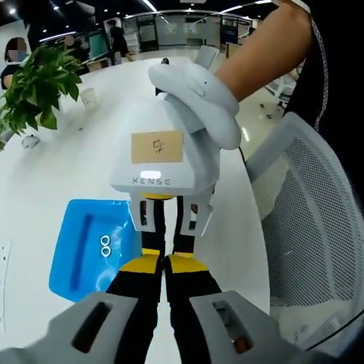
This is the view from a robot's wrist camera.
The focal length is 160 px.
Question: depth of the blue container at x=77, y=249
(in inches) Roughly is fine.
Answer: Somewhere near 9 inches.

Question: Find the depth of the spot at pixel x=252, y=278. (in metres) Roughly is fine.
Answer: The camera is 0.20 metres from the spot at pixel x=252, y=278.

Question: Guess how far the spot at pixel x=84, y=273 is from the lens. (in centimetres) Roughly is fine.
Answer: Its depth is about 20 centimetres.

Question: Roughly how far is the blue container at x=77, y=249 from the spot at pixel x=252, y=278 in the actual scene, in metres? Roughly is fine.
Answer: Around 0.30 metres.

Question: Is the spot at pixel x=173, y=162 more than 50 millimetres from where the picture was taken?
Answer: Yes.

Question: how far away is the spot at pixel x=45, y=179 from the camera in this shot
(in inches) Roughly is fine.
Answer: 13 inches from the camera.

